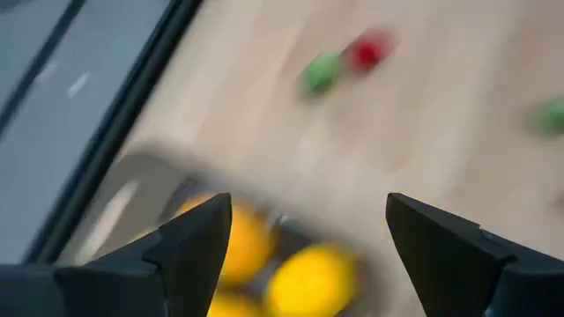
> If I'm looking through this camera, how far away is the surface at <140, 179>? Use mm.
271
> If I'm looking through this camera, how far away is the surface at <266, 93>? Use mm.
282
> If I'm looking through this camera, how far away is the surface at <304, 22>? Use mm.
296
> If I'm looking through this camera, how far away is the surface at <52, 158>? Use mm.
293
